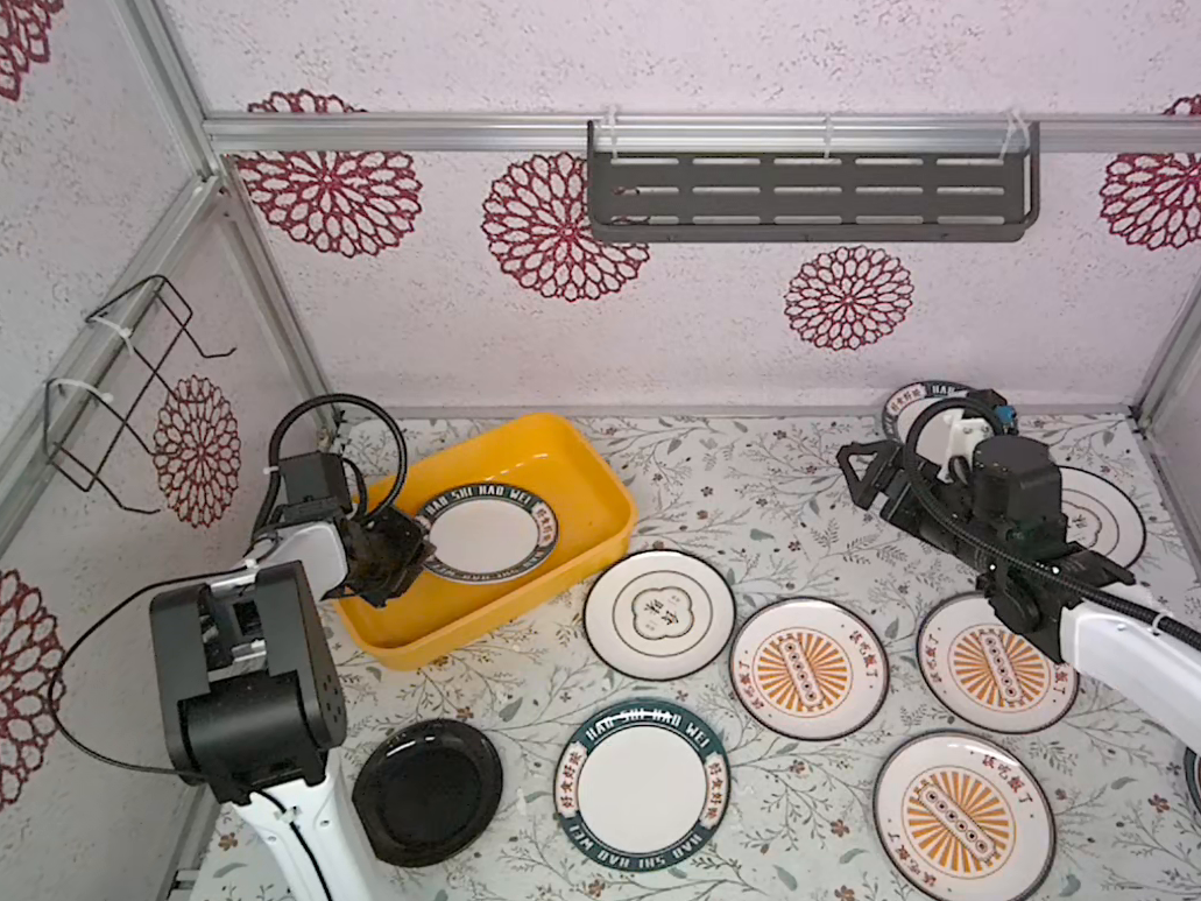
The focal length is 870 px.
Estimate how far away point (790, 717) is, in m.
0.938
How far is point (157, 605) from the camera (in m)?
0.552
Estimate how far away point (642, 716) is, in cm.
93.2
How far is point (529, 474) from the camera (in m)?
1.165
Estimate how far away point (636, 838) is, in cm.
85.2
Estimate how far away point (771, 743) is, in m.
0.928
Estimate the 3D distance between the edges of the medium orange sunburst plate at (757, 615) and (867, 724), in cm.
17.3
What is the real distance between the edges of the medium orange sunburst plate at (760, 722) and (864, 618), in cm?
17.5
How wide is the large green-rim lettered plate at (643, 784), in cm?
17.5
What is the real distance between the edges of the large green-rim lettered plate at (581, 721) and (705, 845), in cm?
18.0
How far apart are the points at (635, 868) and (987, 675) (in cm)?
43.8
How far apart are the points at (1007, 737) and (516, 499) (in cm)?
65.4
